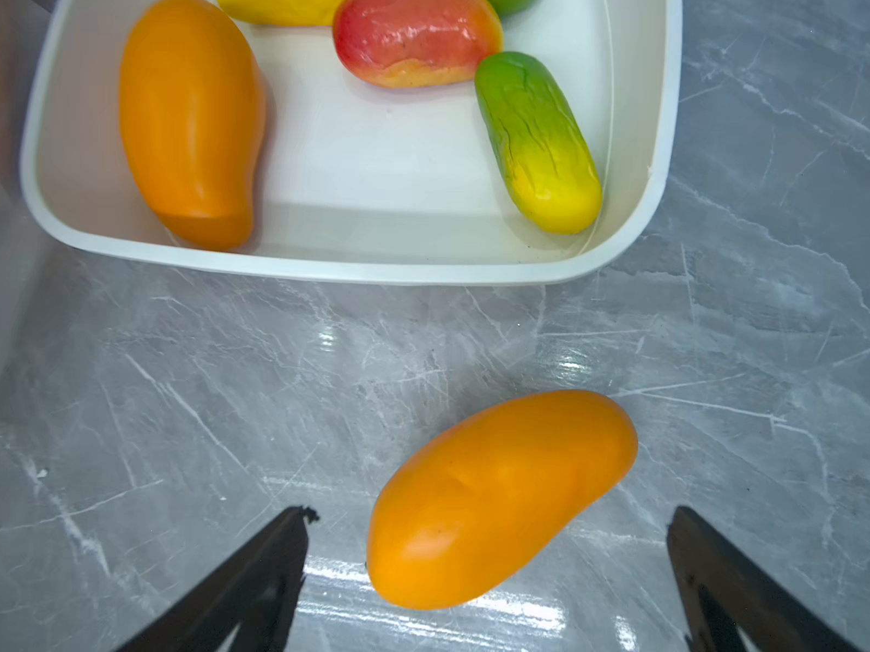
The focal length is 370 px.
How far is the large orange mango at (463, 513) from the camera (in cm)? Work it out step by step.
Real size: about 14.8 cm
Edge pixels: (373, 584), (610, 400)
Size in pixels = sqrt((610 - 373)^2 + (584 - 400)^2) = 300 px
Distance from the camera = focal length * real size / size in pixels = 370 * 14.8 / 300 = 18.3 cm
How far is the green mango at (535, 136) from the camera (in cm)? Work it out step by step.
Real size: about 11.7 cm
Edge pixels: (504, 52), (572, 233)
Size in pixels = sqrt((572 - 504)^2 + (233 - 52)^2) = 193 px
Distance from the camera = focal length * real size / size in pixels = 370 * 11.7 / 193 = 22.4 cm
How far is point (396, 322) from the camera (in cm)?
25.3
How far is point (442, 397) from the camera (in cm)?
24.3
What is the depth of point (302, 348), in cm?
25.6
